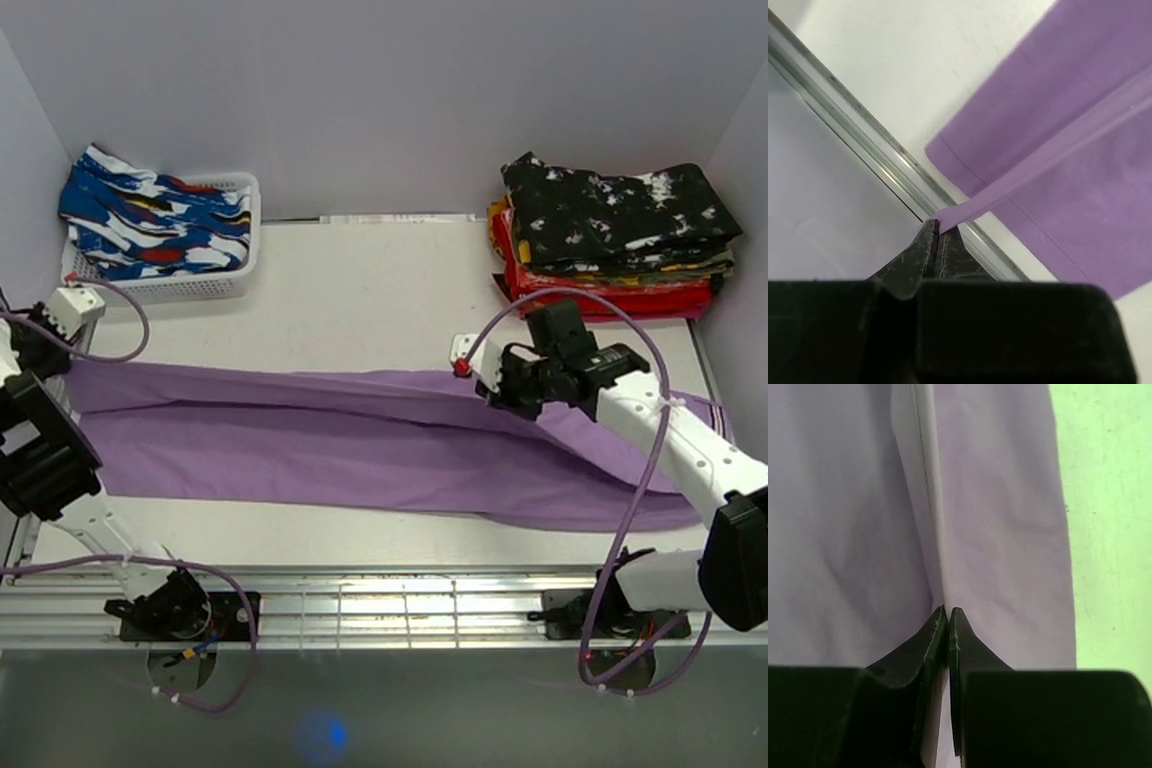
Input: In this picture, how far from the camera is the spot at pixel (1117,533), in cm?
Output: 28.2cm
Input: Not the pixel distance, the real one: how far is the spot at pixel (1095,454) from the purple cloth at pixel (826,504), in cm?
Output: 21.9cm
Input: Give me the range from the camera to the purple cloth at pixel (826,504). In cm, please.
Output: 22.8cm
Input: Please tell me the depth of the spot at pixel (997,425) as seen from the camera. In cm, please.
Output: 24.0cm
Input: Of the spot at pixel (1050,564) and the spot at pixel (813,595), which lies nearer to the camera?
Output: the spot at pixel (813,595)
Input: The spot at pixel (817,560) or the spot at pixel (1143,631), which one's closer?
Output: the spot at pixel (817,560)
